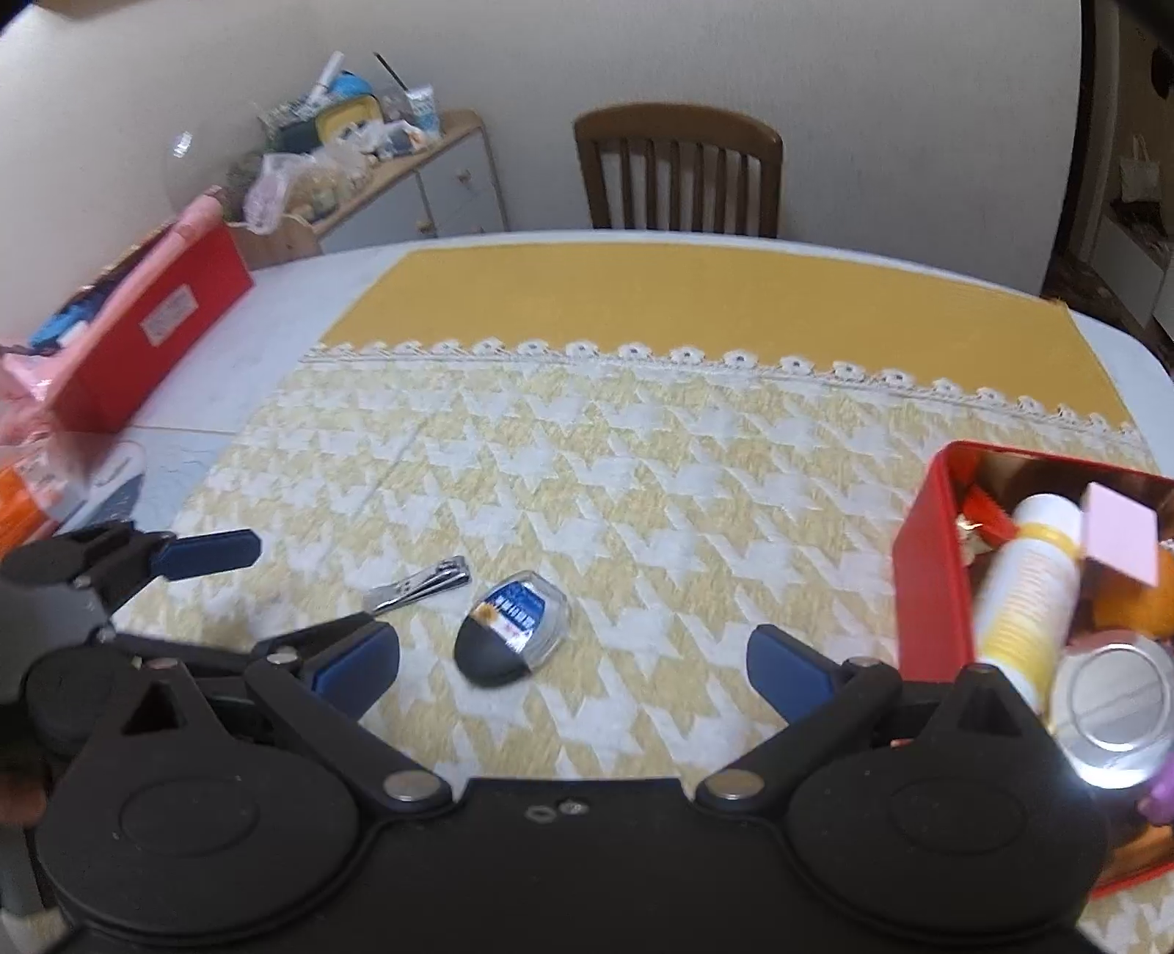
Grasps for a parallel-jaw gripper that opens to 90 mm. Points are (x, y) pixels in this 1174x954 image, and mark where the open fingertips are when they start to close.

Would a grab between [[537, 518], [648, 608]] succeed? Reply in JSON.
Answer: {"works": false, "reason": "misses"}

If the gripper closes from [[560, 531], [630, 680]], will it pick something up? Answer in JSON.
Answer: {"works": false, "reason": "misses"}

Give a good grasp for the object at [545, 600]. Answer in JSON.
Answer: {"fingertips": [[468, 599], [562, 674]]}

